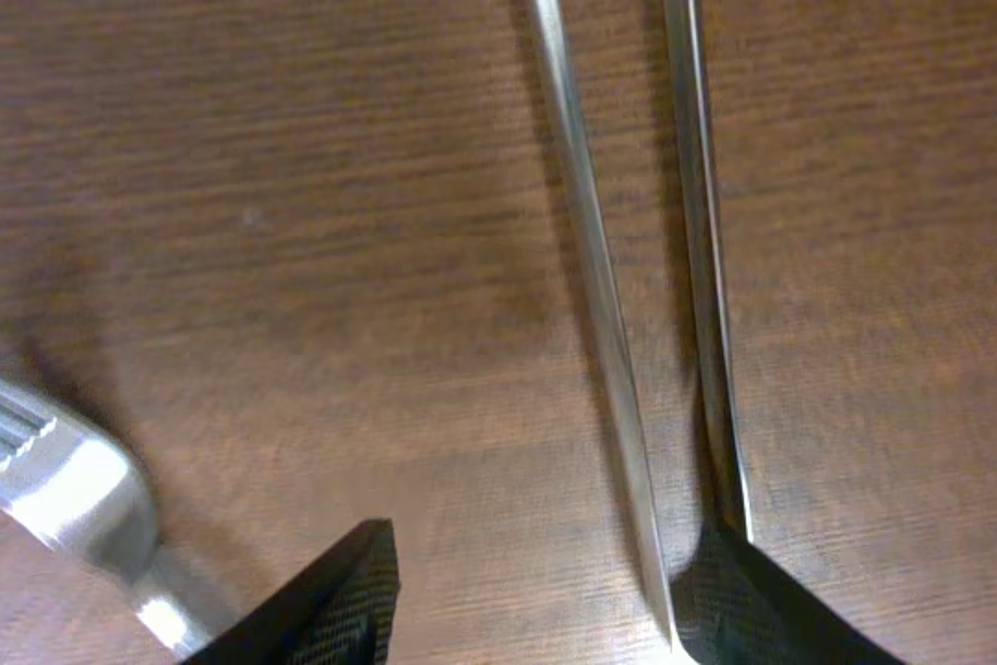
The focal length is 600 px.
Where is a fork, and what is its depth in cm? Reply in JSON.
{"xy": [41, 462], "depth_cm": 13.5}
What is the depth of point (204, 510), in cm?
13.8
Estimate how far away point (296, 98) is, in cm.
13.4
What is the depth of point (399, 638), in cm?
14.4
